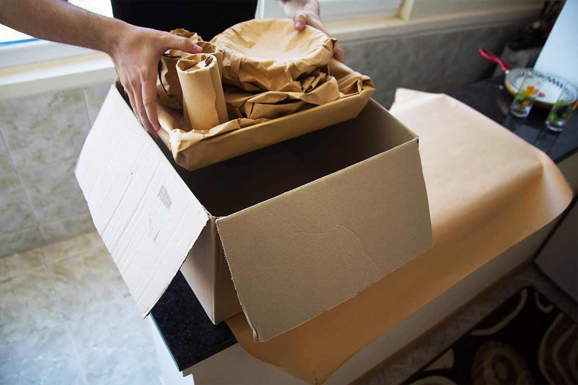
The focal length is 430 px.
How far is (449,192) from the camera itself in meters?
1.05

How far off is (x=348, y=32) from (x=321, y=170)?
1.00m

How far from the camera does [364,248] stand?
25.8 inches

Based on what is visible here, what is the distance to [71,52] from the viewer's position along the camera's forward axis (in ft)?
4.58

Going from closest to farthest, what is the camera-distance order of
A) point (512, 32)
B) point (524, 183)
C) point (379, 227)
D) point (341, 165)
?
point (379, 227)
point (341, 165)
point (524, 183)
point (512, 32)

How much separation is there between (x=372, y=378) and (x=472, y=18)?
1680 millimetres

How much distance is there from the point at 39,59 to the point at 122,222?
1.01 meters

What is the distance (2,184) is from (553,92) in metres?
1.88

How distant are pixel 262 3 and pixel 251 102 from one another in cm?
110

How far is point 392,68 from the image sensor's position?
2010 millimetres

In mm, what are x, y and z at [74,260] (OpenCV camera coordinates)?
(-836, 266, 1671)

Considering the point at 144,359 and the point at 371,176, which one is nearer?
the point at 371,176

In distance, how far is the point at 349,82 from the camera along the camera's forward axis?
73 cm

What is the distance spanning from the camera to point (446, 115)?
1279mm

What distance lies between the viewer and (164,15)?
1.09 meters

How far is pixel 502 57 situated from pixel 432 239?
1848 mm

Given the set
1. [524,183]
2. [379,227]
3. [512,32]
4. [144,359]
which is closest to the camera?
[379,227]

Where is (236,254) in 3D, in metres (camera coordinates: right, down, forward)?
(-0.07, 0.08, 0.55)

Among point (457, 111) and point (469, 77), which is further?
point (469, 77)

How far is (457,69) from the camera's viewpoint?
2.26 metres

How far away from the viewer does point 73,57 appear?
1.42 metres

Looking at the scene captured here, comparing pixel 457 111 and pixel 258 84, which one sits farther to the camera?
pixel 457 111

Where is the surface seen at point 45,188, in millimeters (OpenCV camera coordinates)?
(-872, -13, 1536)
